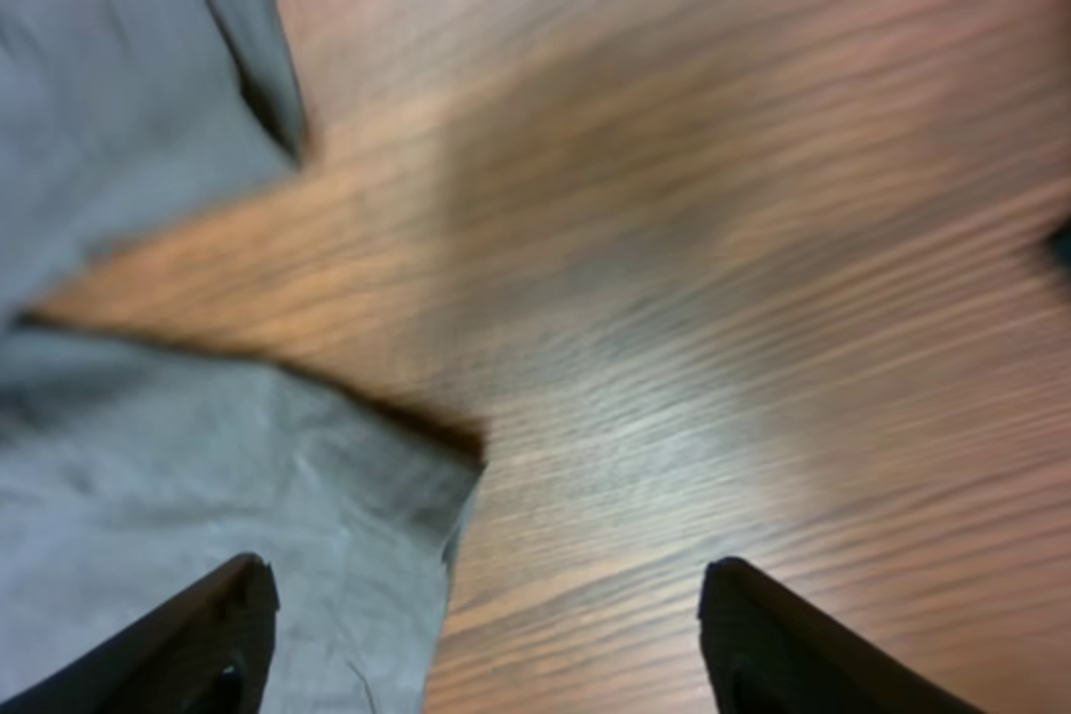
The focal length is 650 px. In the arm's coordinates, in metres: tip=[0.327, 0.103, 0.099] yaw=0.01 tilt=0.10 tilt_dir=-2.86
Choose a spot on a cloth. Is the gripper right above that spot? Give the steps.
Cloth: pixel (84, 463)
Going straight down, the gripper lands at: (522, 316)
Error right in the picture ≈ -0.158 m
Error up in the picture ≈ -0.064 m
Picture right, in the arm's axes = (cos(yaw), sin(yaw)) = (cos(0.01), sin(0.01)) = (1.000, 0.010)
Picture up, in the arm's axes = (-sin(yaw), cos(yaw)) = (-0.010, 1.000)
Move = error right × picture right + error up × picture up = -0.158 × (1.000, 0.010) + (-0.064) × (-0.010, 1.000) = (-0.157, -0.066) m
Target = tip + move = (0.327, 0.103) + (-0.157, -0.066) = (0.170, 0.037) m
Distance to move = √((-0.157)² + (-0.066)²) = 0.170 m
Lined up (within 0.02 m)? 0.170 ≥ 0.02, so no
